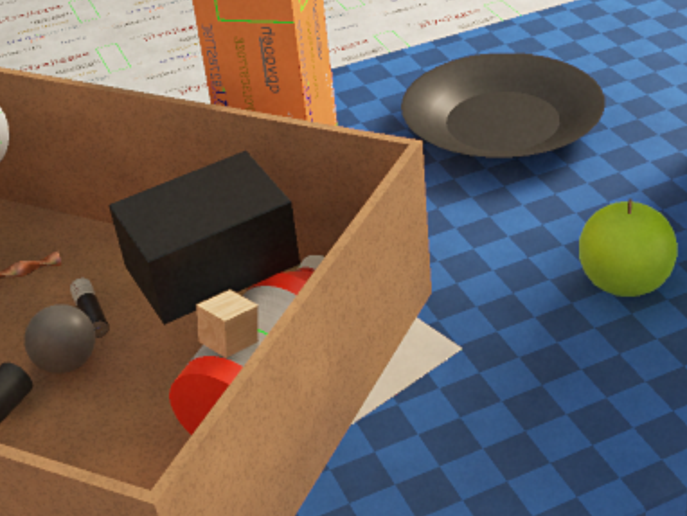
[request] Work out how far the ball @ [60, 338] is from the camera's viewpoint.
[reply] Somewhere near 74.4 cm.
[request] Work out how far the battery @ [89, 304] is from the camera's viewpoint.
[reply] Somewhere near 80.0 cm.
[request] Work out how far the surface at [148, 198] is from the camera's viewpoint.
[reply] Somewhere near 71.4 cm.
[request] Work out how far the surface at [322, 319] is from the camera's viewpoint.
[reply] Somewhere near 64.7 cm.
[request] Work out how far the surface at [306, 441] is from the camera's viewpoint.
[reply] Somewhere near 66.0 cm.
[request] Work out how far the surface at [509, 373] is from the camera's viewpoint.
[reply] Somewhere near 73.7 cm.
